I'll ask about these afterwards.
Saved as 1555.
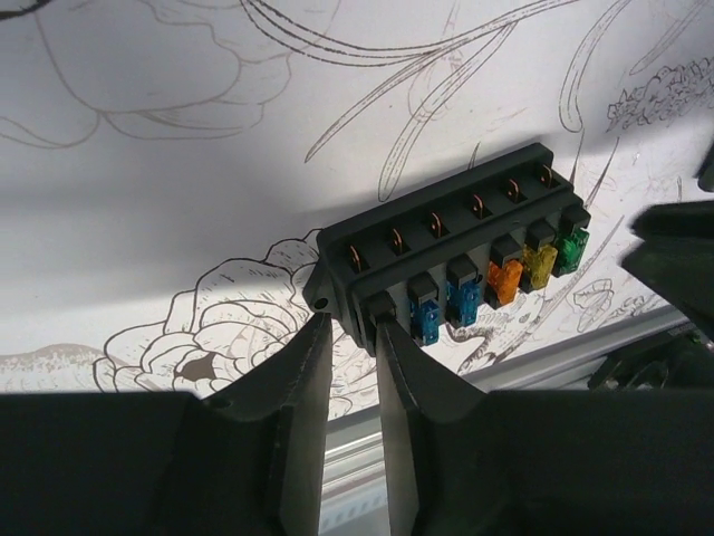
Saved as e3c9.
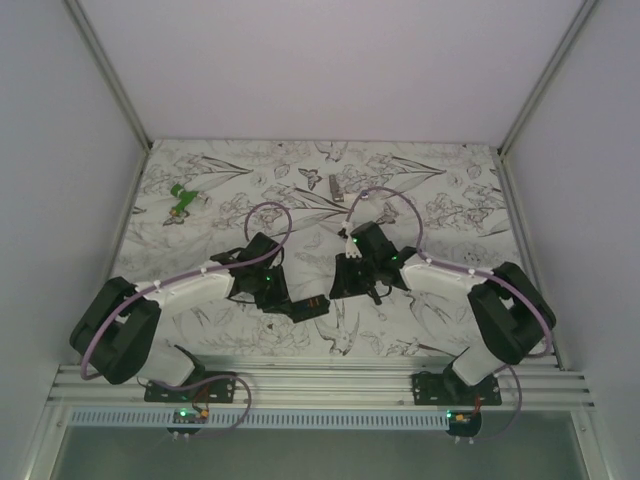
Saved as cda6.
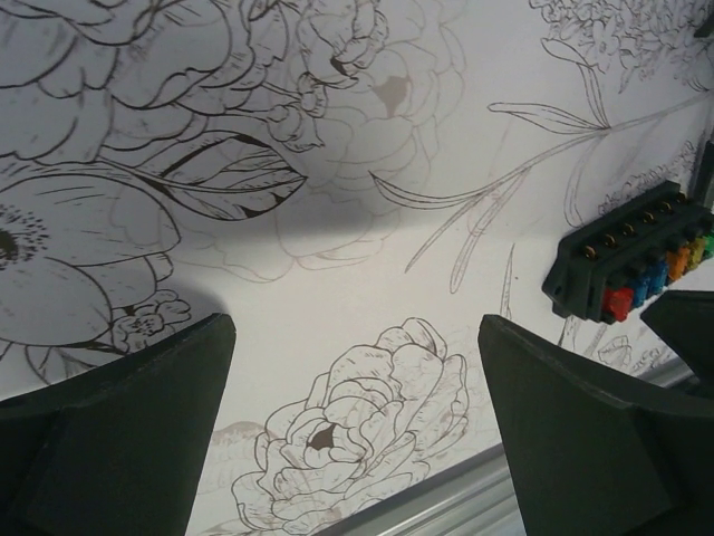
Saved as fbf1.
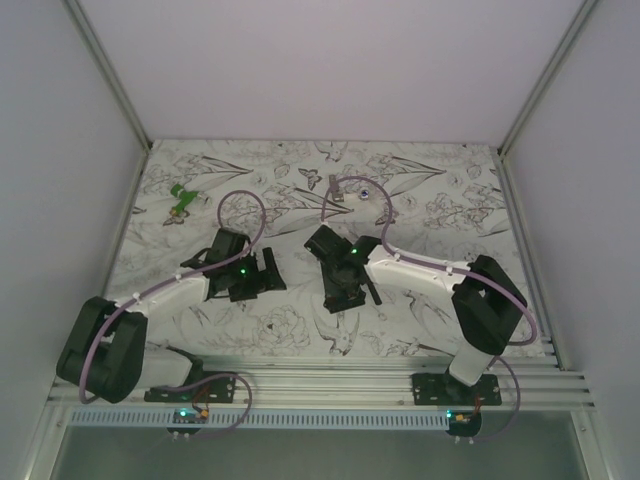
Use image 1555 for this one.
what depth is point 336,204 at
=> 14.3 centimeters
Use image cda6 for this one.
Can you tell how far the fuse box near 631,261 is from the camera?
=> 22.1 centimeters
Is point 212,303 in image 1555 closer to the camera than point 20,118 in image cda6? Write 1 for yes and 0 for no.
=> 0
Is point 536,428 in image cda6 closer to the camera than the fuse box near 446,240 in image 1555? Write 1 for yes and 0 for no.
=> 1
